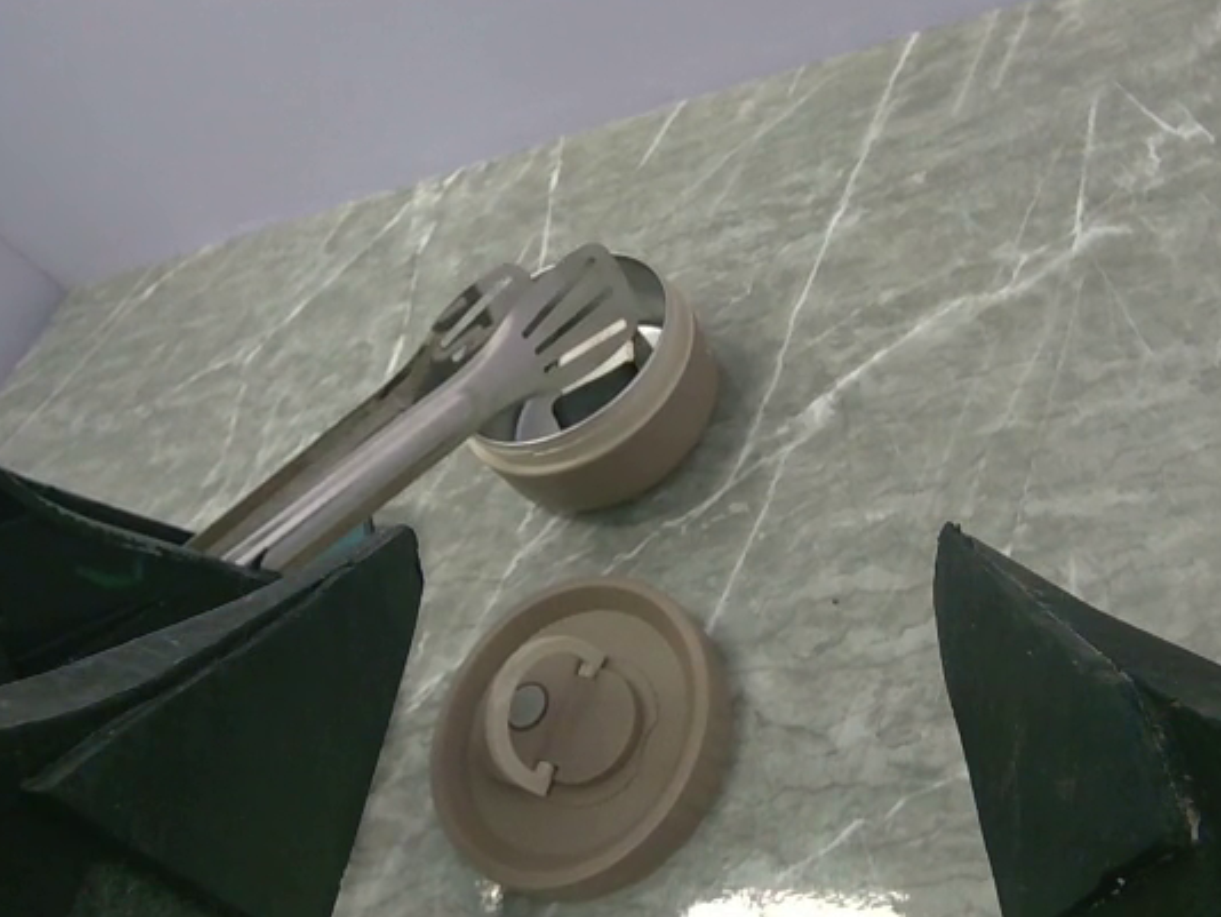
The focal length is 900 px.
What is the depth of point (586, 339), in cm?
37.7
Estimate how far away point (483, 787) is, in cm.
33.0
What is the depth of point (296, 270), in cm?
66.2
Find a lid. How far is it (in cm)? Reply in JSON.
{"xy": [581, 742], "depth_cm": 31.9}
